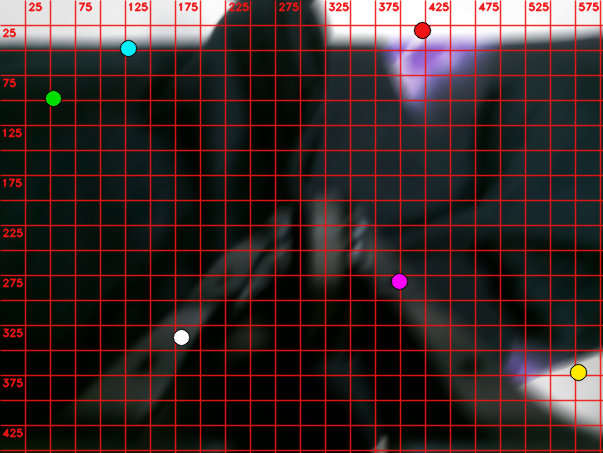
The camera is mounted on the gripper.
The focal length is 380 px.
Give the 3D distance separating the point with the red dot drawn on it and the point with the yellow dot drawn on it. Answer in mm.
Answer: 209
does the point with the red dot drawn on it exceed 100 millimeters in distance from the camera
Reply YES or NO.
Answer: YES
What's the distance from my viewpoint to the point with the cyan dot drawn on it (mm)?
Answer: 148
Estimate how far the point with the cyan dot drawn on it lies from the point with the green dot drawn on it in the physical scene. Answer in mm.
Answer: 38
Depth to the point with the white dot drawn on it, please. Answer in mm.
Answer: 69
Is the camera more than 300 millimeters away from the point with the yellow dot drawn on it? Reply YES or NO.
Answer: NO
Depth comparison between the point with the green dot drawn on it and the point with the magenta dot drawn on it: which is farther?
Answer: point with the green dot drawn on it
